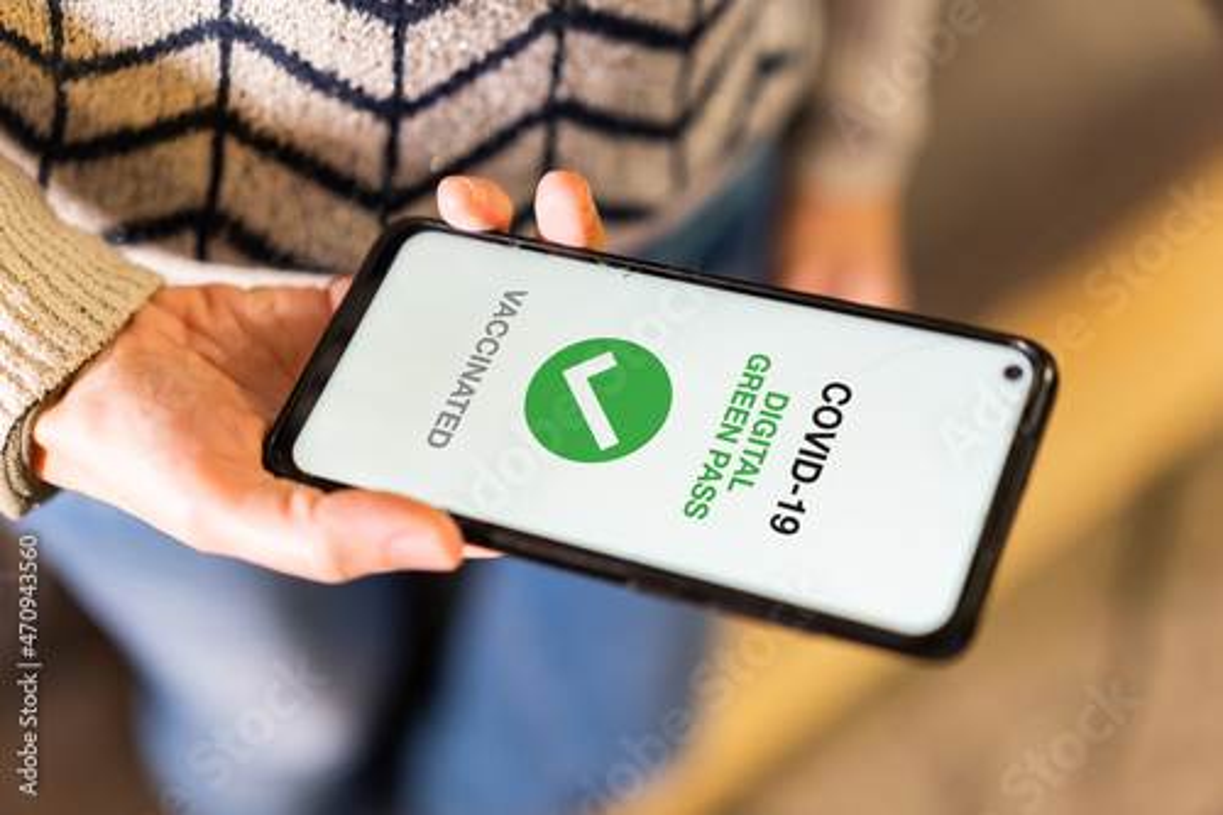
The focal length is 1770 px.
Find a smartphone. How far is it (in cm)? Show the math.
Position in the image: (676, 427)
Opposite edges: (316, 353), (1013, 500)
Size in the image = √((1013 - 316)² + (500 - 353)²) = 712 px
Actual size ≈ 14.8 cm
Depth = focal length × actual size / size in the image = 1770 × 14.8 / 712 = 36.8 cm
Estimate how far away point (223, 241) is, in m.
0.40
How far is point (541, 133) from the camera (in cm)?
40.0
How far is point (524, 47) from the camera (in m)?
0.38
